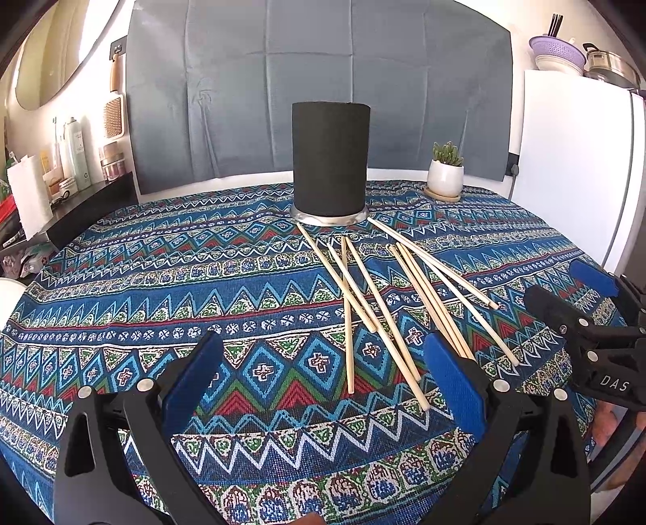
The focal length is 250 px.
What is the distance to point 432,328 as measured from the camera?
0.574 ft

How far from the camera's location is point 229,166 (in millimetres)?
556

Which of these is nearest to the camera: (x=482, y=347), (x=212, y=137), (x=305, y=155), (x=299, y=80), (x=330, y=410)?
(x=330, y=410)

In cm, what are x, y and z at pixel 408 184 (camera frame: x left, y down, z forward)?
(-19.2, -17.7, 51.3)

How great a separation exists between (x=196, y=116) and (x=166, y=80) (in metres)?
0.144

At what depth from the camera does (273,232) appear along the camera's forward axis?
0.301 meters

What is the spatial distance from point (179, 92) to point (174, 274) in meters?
0.506

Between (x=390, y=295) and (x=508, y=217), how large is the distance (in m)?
0.403

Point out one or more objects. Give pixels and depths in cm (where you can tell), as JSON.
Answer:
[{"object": "blue patterned tablecloth", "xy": [162, 283], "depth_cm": 21.5}, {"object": "white fridge", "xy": [577, 162]}, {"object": "black cylindrical holder", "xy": [330, 158], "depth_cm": 28.8}, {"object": "grey cloth", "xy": [319, 81], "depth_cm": 47.4}]

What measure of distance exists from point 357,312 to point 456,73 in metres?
0.750

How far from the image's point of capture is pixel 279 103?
1.613 feet

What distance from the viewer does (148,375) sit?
0.130 meters

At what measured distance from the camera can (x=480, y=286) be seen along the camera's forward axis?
0.217 meters

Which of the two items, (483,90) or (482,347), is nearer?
(482,347)

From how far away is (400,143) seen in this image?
0.589 metres

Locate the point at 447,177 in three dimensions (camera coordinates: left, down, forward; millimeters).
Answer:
(-250, -170, 429)

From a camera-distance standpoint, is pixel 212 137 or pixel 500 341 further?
pixel 212 137

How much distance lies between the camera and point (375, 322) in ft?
0.590
